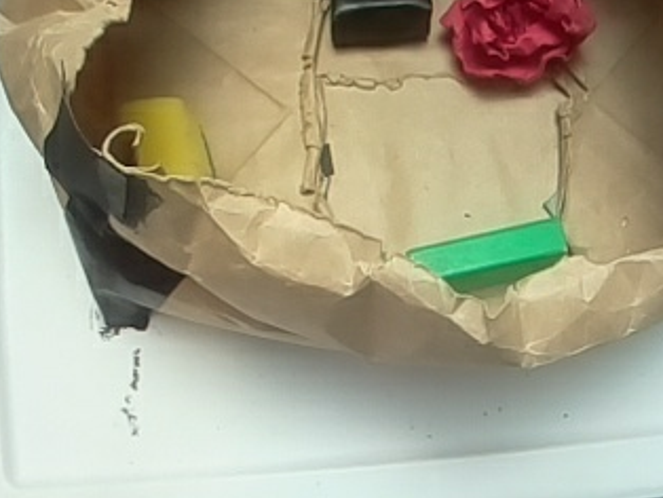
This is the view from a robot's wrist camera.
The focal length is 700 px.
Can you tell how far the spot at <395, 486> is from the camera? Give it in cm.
27.4

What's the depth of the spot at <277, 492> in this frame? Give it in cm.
27.5

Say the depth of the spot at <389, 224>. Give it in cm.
29.6

